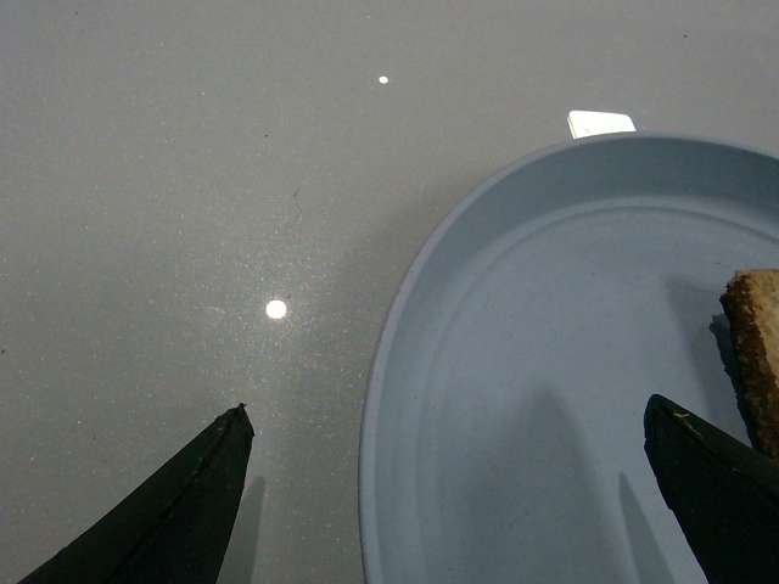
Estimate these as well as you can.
What distance lies between the blue plate at [522, 365] and the tips of the gripper?
(A) 0.4 in
(B) 1.7 in
(C) 0.8 in
(D) 0.2 in
Answer: (B)
